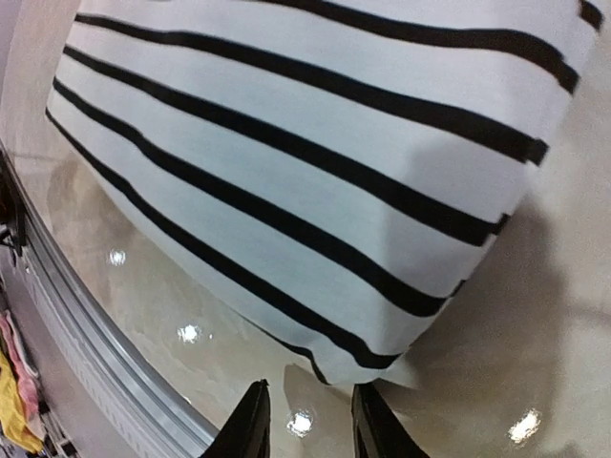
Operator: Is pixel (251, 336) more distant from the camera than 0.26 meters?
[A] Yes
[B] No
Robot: B
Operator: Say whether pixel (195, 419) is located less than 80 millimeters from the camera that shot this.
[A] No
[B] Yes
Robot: A
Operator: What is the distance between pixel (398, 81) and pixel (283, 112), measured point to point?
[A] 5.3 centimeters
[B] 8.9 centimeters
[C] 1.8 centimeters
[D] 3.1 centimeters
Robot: D
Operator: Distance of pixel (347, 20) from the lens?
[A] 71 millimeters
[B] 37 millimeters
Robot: A
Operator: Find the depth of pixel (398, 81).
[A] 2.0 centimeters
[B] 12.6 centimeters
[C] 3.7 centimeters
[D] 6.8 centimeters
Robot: D
